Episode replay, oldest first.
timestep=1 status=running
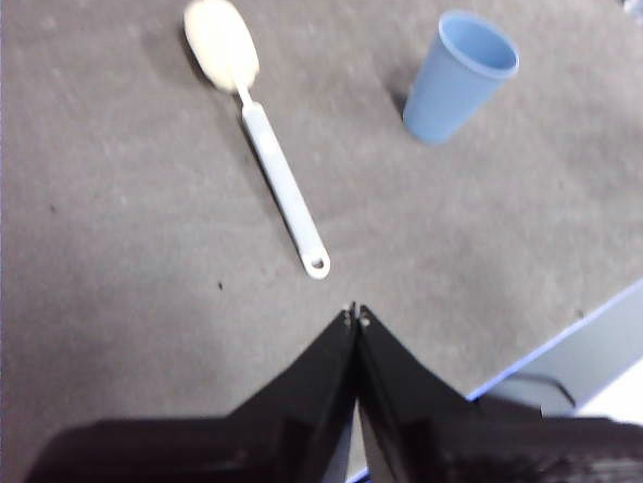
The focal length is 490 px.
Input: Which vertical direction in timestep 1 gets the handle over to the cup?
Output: Up.
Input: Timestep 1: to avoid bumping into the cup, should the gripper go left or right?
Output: Left.
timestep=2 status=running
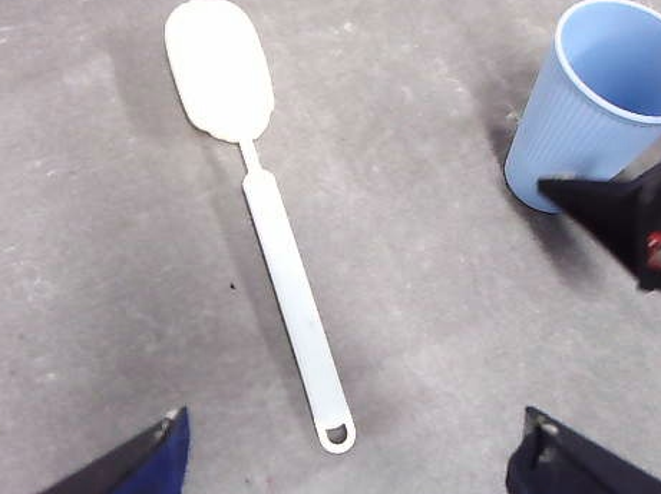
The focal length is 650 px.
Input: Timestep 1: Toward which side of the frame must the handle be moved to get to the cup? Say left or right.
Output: Right.
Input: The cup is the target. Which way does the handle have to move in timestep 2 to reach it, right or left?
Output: Right.
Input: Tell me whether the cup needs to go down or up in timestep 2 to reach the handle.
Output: Down.
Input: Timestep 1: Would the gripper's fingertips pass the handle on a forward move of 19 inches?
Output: Yes.
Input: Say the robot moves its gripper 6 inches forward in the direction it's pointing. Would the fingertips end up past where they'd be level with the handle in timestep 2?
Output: No.
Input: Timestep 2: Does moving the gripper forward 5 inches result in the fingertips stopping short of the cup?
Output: Yes.
